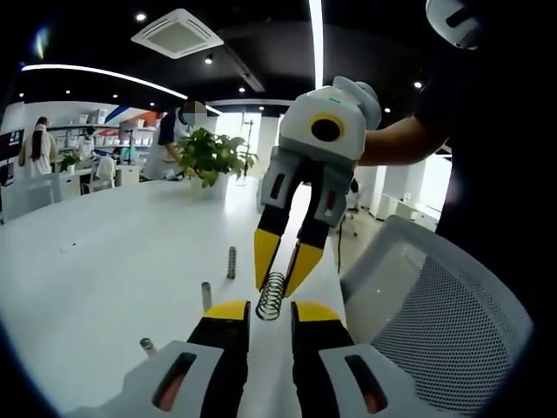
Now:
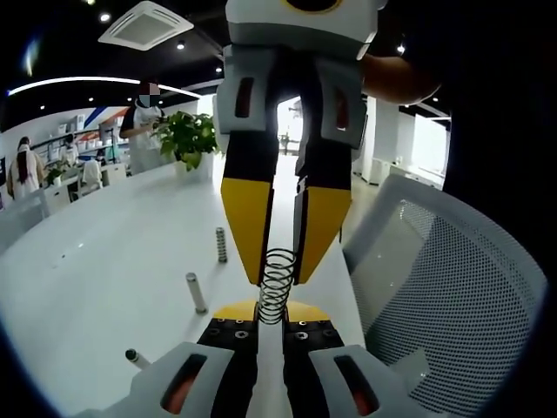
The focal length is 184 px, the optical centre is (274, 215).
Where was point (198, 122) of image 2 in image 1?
[219, 142]
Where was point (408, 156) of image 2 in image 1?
[416, 193]
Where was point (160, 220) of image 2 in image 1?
[174, 230]
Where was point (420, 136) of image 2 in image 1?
[430, 174]
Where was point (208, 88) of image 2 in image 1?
[230, 106]
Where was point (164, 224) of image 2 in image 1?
[178, 234]
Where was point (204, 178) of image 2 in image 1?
[218, 197]
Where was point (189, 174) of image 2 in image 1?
[204, 191]
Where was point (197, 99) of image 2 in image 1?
[218, 116]
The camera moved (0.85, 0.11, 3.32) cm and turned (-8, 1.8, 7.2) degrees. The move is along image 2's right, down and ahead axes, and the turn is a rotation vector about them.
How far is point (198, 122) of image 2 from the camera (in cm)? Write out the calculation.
In image 1: (219, 142)
Lens distortion: too large to triangulate
Estimated depth ≈ 67.0 cm
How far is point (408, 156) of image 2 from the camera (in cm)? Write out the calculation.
In image 1: (416, 193)
Lens distortion: too large to triangulate
Estimated depth ≈ 378.9 cm
